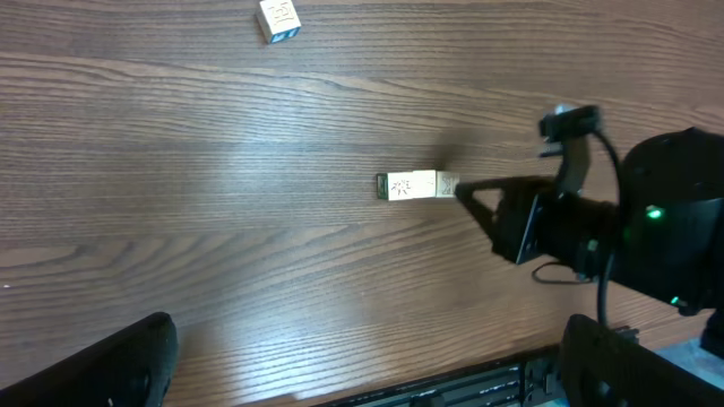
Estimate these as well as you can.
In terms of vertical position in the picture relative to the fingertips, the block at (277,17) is further up.
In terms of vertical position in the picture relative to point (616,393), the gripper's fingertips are further up.
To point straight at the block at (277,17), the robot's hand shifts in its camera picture up.
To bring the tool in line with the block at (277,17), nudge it left.
